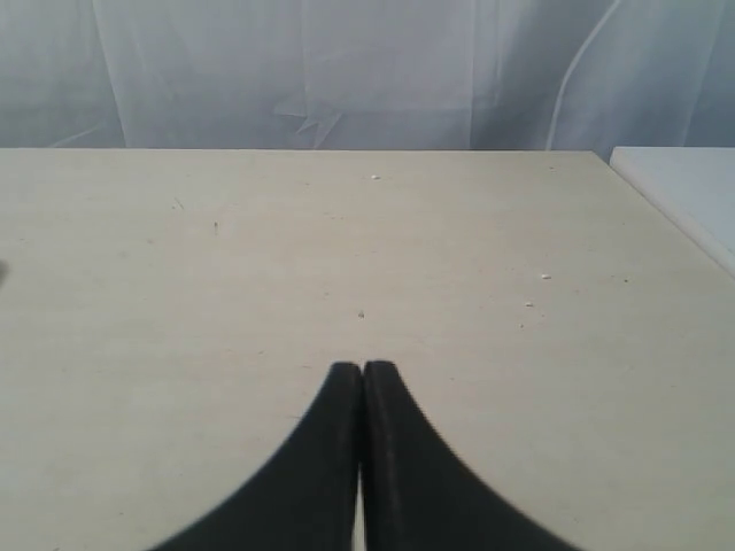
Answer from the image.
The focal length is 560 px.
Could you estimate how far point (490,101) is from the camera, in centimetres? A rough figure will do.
76cm

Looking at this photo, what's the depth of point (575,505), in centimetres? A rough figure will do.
30cm

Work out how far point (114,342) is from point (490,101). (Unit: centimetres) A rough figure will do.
56cm

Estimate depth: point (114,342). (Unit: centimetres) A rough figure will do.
39cm

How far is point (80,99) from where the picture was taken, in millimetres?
731mm

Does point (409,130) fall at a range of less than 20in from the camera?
Nope

